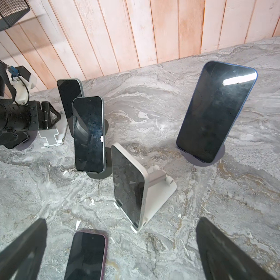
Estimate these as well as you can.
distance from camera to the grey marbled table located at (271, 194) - 28.7 centimeters.
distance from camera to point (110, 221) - 31.0 centimeters.
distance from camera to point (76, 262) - 27.3 centimeters.
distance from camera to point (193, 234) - 27.6 centimeters.
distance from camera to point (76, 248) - 28.5 centimeters.
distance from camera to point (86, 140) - 31.5 centimeters.
